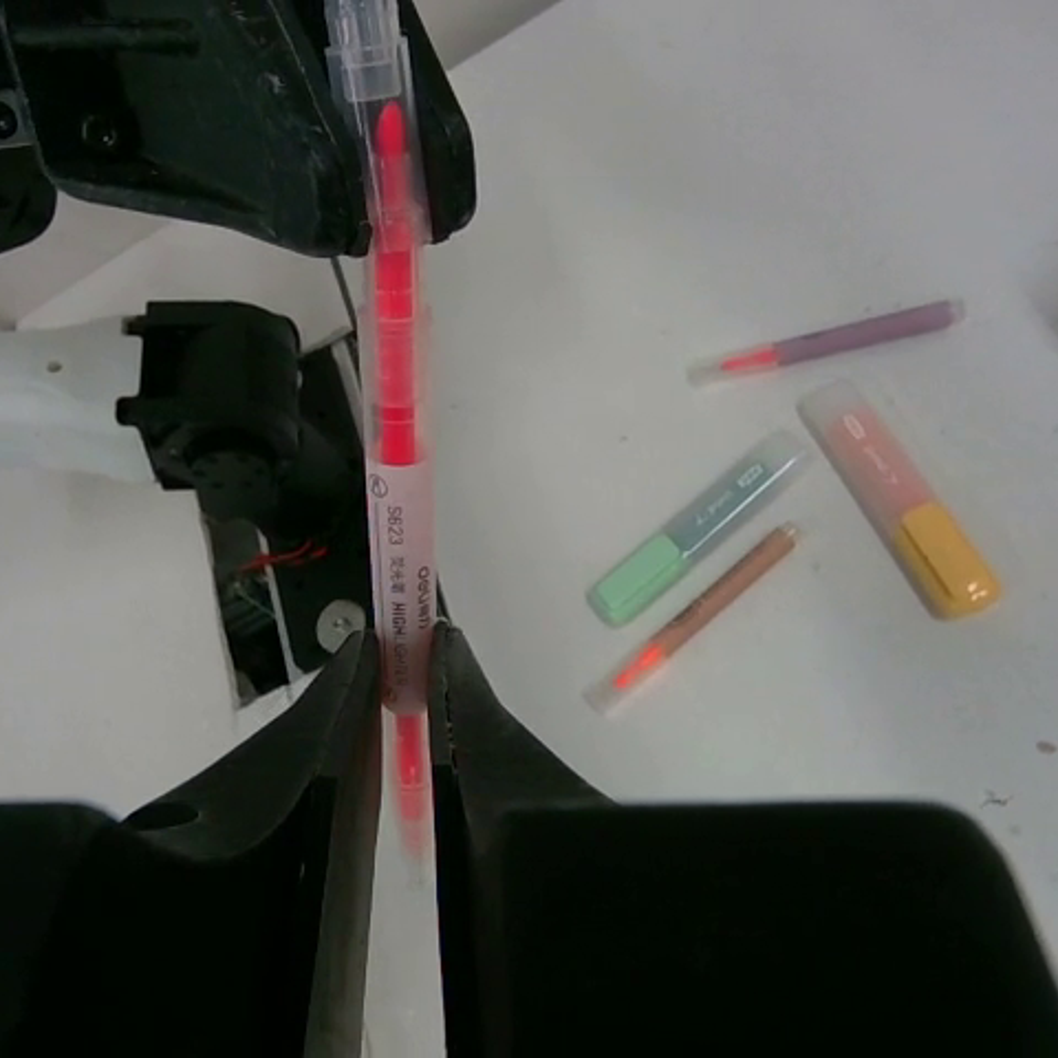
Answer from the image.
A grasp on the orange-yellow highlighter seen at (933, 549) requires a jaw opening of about 25 mm.
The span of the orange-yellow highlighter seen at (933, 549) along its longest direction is 117 mm.
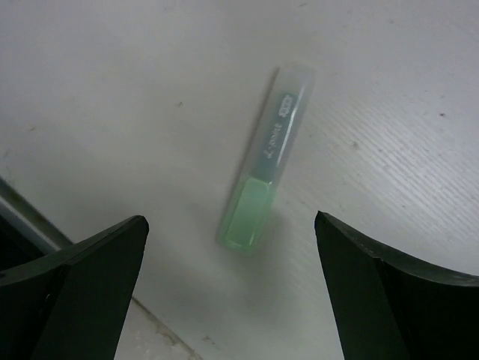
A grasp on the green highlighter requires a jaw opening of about 24 mm.
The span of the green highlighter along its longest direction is 121 mm.
